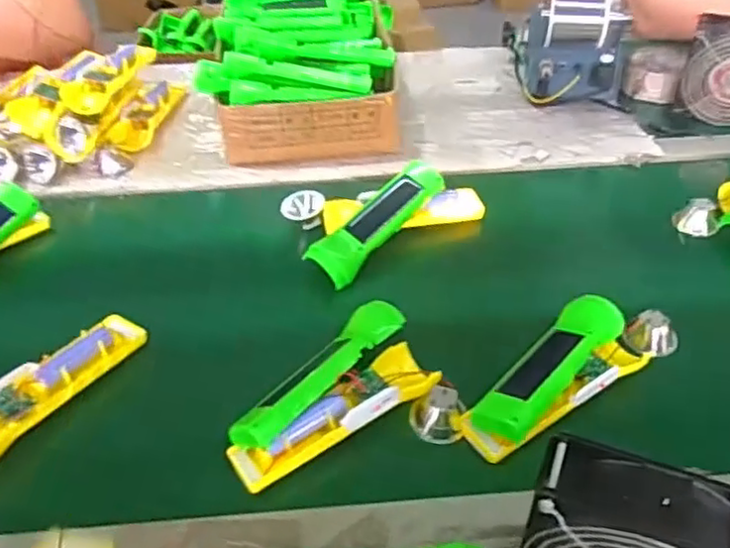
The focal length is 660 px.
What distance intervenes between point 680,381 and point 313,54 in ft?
2.04

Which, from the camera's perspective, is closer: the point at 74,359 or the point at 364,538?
the point at 364,538

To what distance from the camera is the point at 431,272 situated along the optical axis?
69.7 cm

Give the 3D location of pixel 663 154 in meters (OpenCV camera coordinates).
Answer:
(0.348, -0.140, 0.758)

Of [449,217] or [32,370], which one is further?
[449,217]

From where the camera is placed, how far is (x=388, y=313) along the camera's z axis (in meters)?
0.55

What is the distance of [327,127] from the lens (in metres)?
0.76

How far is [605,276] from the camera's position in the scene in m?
0.90

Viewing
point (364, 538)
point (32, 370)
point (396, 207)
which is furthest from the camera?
point (396, 207)

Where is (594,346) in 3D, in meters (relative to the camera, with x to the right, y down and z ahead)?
(0.183, 0.057, 0.522)

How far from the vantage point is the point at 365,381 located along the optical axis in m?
0.50

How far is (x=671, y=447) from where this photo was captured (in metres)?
0.84

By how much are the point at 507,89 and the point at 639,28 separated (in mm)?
256

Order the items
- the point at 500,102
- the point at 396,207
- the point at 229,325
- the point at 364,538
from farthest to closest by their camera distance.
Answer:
the point at 500,102 → the point at 229,325 → the point at 396,207 → the point at 364,538

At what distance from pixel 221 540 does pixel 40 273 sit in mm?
382

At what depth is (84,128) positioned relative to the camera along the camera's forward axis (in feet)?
2.50

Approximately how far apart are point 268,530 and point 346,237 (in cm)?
28.4

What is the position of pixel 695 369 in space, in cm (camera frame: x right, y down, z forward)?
(42.6, 12.2, 84.1)

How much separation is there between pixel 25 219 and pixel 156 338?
17.9 centimetres

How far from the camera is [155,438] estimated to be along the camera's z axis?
2.373 feet

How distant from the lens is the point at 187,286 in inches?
29.92

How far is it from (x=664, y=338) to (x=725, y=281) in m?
0.34

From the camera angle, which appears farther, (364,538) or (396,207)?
(396,207)
